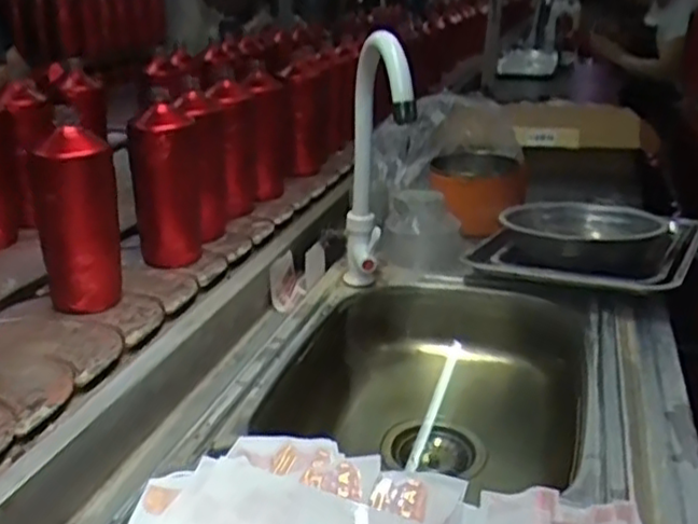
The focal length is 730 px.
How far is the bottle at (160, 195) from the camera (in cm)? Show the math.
Opposite edges: (160, 102), (169, 268)
Real size ~ 20.4 cm
Size in pixels = sqrt((169 - 160)**2 + (268 - 102)**2) = 166 px
Depth = focal length * real size / size in pixels = 730 * 20.4 / 166 = 89.7 cm
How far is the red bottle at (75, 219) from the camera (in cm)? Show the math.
Opposite edges: (66, 124), (90, 313)
Real size ~ 20.1 cm
Size in pixels = sqrt((90 - 66)**2 + (313 - 124)**2) = 191 px
Depth = focal length * real size / size in pixels = 730 * 20.1 / 191 = 76.8 cm
